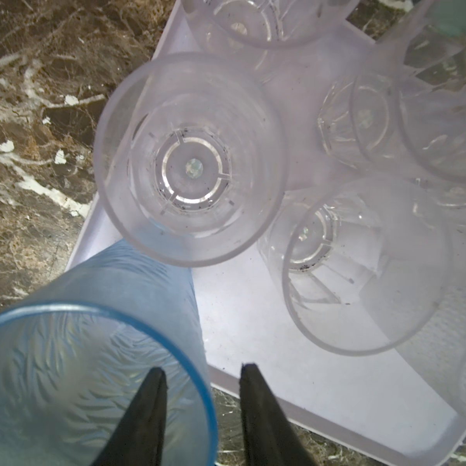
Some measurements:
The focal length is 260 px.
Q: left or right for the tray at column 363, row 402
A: right
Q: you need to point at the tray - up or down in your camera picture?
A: down
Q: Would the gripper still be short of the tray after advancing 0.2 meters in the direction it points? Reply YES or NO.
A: NO
